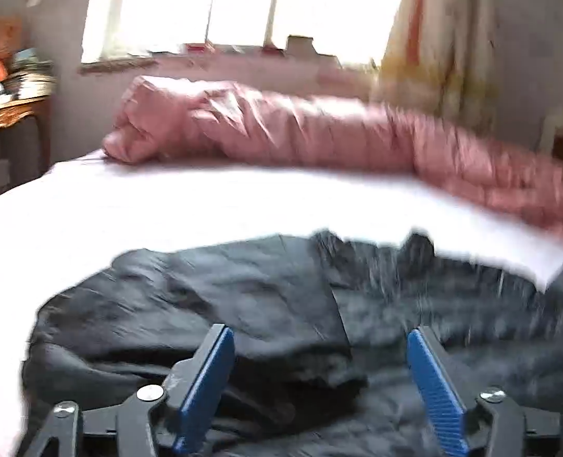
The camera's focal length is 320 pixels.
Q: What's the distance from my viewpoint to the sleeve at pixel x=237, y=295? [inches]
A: 10.8 inches
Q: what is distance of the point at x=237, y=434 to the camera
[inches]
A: 6.8 inches
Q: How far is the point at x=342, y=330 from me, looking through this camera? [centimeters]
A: 23.5 centimeters
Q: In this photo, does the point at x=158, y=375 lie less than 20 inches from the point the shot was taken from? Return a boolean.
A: True
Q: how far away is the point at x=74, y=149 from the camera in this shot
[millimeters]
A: 1183 millimeters
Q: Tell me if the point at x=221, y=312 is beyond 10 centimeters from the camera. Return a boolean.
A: True
